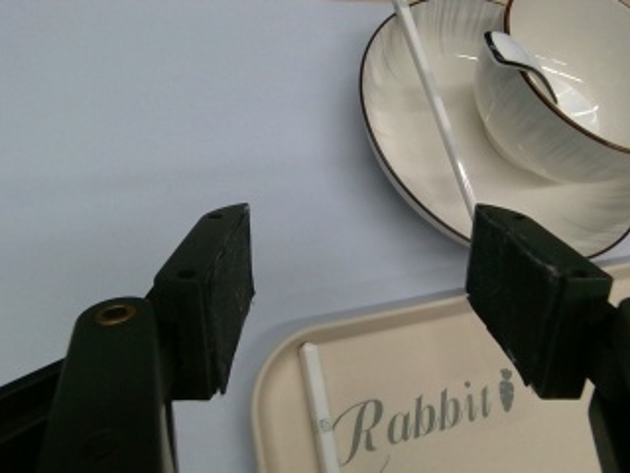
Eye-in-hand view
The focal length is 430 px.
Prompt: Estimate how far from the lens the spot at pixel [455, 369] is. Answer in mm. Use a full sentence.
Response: The spot at pixel [455, 369] lies at roughly 203 mm from the camera.

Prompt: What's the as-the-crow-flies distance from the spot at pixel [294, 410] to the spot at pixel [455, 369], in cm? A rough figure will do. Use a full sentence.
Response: The spot at pixel [294, 410] and the spot at pixel [455, 369] sit about 8 cm from each other.

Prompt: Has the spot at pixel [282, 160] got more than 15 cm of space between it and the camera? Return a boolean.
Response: True

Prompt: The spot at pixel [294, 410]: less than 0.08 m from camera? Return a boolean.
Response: False

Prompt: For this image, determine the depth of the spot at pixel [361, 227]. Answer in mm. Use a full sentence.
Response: The spot at pixel [361, 227] appears at a camera distance of 226 mm.

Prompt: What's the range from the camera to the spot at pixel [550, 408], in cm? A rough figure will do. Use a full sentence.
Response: In camera coordinates, the spot at pixel [550, 408] has a depth of 21 cm.

